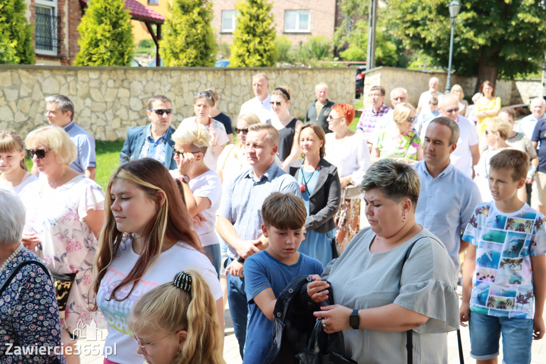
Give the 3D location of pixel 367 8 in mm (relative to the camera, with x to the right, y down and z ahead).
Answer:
(5815, -10692, 31719)

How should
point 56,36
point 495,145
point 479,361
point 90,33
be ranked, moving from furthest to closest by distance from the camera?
point 56,36, point 90,33, point 495,145, point 479,361

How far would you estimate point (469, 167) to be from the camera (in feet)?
23.0

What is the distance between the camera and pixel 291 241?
3105mm

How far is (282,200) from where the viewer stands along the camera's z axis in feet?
10.5

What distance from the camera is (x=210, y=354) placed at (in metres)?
2.07

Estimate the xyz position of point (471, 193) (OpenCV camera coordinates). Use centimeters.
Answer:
(150, 9, 390)

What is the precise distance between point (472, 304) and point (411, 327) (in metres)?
1.52

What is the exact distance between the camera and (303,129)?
515 centimetres

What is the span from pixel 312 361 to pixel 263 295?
0.65 metres

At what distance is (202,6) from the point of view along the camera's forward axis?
52.8ft

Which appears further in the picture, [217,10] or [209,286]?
[217,10]

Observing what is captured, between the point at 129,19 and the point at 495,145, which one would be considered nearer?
the point at 495,145

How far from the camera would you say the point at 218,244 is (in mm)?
4688

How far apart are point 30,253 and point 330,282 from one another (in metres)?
1.61

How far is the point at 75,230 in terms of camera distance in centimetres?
369

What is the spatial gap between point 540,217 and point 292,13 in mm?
34438

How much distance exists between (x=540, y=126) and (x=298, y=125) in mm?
4501

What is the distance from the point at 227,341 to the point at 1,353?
7.79 feet

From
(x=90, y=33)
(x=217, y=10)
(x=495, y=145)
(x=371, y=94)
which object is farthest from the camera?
(x=217, y=10)

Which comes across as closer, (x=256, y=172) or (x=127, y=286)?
(x=127, y=286)

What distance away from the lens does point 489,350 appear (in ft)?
11.5

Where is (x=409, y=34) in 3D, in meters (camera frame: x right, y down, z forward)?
(6.53, -7.02, 24.52)
